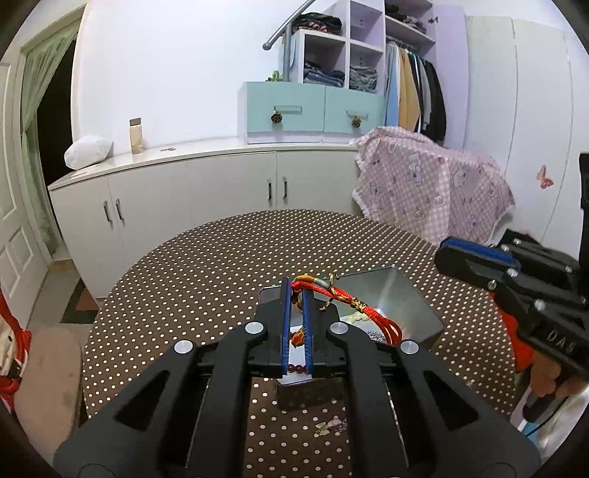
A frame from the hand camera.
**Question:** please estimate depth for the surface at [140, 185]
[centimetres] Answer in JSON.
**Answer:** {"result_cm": 76.2}

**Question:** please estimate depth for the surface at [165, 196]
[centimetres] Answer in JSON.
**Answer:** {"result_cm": 82.4}

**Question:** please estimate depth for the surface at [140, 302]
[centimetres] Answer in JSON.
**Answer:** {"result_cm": 23.1}

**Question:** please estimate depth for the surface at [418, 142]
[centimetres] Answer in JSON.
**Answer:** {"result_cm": 94.1}

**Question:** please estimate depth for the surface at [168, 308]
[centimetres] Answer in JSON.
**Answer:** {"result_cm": 23.2}

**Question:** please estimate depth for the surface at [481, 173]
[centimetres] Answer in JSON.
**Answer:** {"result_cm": 73.9}

